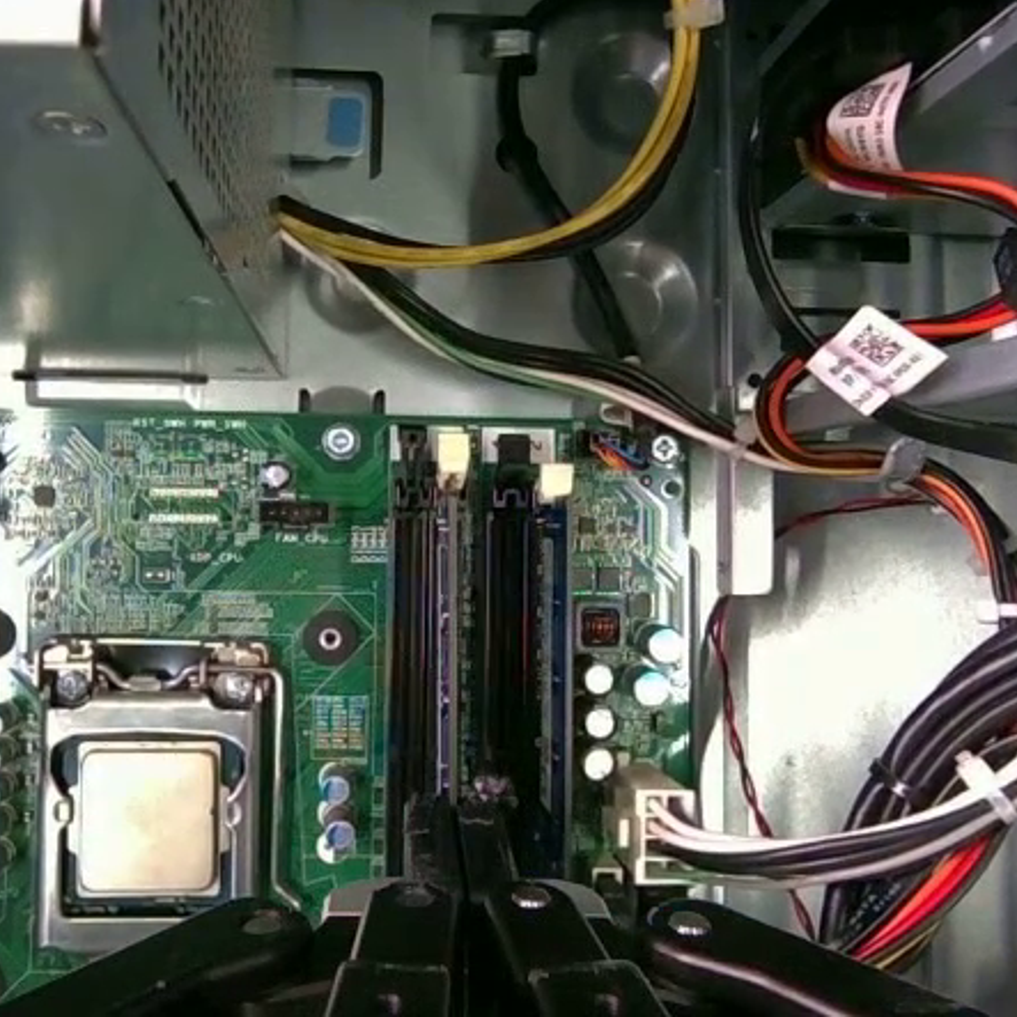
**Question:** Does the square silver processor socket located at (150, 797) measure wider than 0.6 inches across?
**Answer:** Yes

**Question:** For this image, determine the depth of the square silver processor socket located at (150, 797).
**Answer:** About 19.3 centimetres

